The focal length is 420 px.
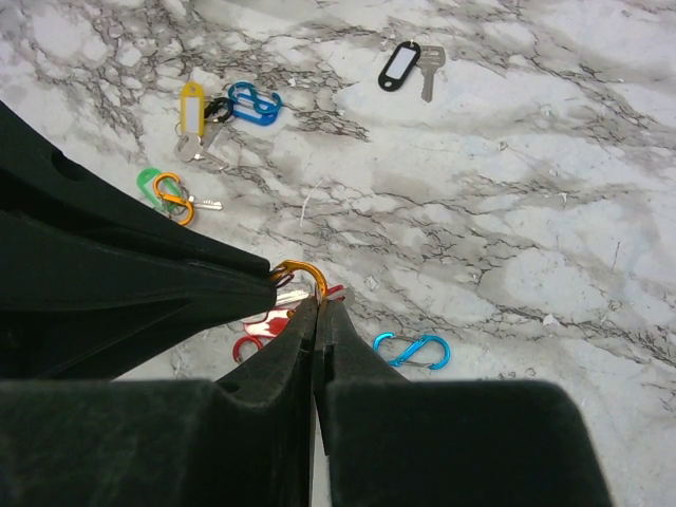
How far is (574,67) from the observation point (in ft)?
1.062

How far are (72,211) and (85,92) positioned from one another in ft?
1.247

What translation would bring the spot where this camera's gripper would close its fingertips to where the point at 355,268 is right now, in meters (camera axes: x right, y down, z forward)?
(0.018, -0.008, 0.159)

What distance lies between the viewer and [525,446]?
31 mm

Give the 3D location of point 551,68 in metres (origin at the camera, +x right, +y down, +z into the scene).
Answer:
(0.168, -0.149, 0.326)

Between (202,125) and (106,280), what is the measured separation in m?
0.291

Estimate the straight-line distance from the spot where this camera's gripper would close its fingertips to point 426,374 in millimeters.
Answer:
159

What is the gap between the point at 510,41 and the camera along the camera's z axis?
1.110 ft

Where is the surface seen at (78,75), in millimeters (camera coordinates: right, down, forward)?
(-258, -178, 405)

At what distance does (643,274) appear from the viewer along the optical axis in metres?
0.276

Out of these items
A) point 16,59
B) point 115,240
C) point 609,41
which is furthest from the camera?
point 16,59

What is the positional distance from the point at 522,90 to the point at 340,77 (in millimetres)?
148

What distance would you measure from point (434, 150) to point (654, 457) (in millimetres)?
246

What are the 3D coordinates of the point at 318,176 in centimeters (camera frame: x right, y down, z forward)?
(-1.7, -6.3, 33.3)

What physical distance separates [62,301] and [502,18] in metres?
0.386

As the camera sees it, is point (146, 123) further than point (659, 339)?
Yes

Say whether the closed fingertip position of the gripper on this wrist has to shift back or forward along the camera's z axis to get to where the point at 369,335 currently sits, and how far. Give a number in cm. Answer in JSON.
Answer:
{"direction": "forward", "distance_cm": 14.5}

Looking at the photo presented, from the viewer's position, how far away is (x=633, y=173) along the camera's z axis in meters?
0.294

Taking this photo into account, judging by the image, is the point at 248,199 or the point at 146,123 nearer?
the point at 248,199

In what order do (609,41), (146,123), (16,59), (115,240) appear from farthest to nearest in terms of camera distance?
(16,59) > (146,123) > (609,41) > (115,240)

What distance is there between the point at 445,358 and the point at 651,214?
175 mm

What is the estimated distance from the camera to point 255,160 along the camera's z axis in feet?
1.138

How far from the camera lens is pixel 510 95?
326mm

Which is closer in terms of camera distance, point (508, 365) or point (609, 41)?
point (508, 365)

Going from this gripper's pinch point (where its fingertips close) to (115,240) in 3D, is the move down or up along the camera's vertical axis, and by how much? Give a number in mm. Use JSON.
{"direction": "up", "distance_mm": 22}

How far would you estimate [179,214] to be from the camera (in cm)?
34.4

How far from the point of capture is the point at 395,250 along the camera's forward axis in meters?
0.307
